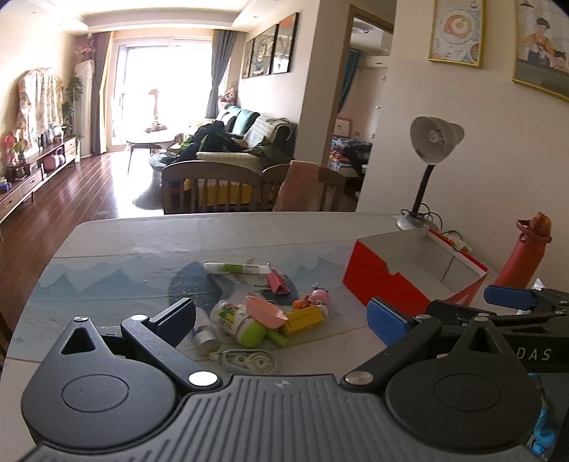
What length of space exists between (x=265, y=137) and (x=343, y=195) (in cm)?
159.1

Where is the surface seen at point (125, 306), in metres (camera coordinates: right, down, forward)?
(-0.270, 0.119, 0.398)

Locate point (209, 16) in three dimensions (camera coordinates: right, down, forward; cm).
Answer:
(-106.0, -331.2, 285.4)

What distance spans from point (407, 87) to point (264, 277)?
45.10 inches

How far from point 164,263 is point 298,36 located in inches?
95.33

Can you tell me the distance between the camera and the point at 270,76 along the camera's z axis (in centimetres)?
262.2

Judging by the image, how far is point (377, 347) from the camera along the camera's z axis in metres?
0.41

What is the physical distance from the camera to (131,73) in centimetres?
332.5

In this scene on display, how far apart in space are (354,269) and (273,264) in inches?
6.87

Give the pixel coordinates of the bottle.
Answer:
[521,254]

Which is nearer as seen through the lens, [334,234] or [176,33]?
[334,234]

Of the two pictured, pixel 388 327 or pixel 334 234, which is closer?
pixel 388 327

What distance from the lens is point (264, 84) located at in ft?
9.24

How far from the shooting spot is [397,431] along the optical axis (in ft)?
0.13

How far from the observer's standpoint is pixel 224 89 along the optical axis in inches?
159.96

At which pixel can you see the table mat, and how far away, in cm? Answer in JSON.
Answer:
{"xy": [106, 280], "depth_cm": 44.0}

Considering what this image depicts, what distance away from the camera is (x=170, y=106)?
3.88 m

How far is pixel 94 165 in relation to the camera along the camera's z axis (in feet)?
10.49

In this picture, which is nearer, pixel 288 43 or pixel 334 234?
pixel 334 234
